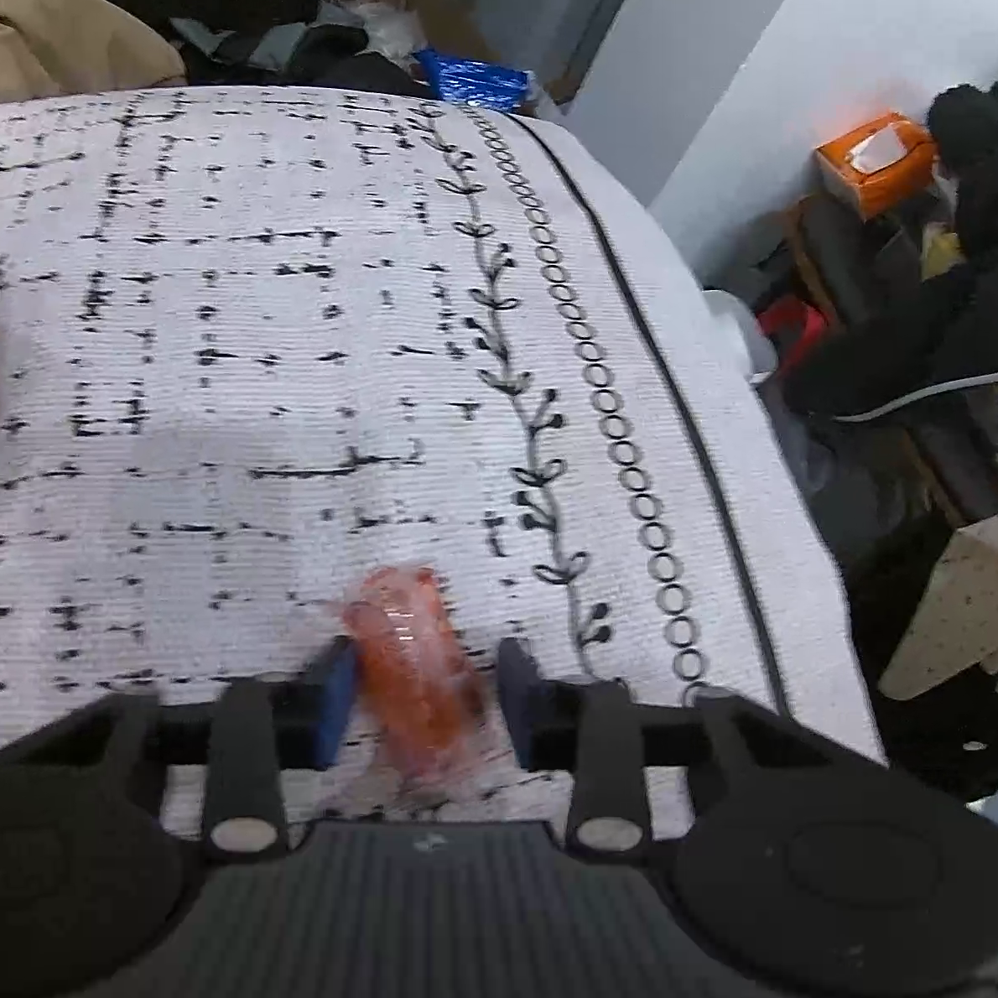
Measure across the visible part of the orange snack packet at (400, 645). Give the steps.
True span ≈ 5.4 cm
Endpoints: (370, 575), (454, 767)
Span in the image = √((454 - 370)² + (767 - 575)²) = 210 px
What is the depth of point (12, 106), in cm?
21.1
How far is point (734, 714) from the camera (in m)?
0.081
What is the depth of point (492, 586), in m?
0.174
